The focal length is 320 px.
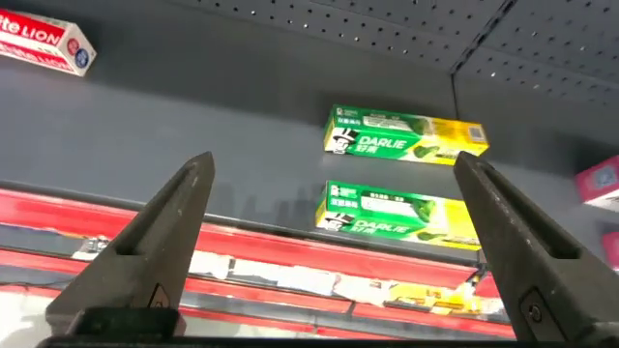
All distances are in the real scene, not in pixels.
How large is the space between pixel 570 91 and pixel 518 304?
56.7cm

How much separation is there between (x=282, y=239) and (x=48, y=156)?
0.24m

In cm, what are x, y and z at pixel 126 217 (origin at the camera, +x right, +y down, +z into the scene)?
(-17.0, 3.9, 29.4)

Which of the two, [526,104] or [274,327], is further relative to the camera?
[274,327]

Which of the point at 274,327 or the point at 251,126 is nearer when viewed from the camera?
the point at 251,126

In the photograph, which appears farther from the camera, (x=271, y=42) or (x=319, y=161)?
(x=271, y=42)

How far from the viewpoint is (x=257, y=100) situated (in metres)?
0.39

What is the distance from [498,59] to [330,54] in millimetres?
251

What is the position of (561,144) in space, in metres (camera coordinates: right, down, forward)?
(0.367, -0.046, 0.459)

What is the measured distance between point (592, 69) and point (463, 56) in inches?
7.47

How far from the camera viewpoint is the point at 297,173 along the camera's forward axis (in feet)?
1.14

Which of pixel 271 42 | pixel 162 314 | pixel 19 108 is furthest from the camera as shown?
pixel 271 42

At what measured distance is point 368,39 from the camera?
0.46 metres

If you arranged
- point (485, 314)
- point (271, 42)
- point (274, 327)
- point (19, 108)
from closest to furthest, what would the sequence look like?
point (19, 108) < point (271, 42) < point (485, 314) < point (274, 327)

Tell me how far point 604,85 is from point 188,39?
0.61 metres

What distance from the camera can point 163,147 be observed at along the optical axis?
330 millimetres

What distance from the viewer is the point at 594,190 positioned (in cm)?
39.8

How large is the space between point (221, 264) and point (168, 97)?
0.42 m

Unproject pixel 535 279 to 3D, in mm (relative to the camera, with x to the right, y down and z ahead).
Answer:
(56, 26, 79)

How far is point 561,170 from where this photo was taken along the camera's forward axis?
1.419ft

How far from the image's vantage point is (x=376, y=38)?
45.4cm

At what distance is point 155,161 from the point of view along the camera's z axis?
0.32m

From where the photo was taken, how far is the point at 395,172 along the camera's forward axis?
373 mm
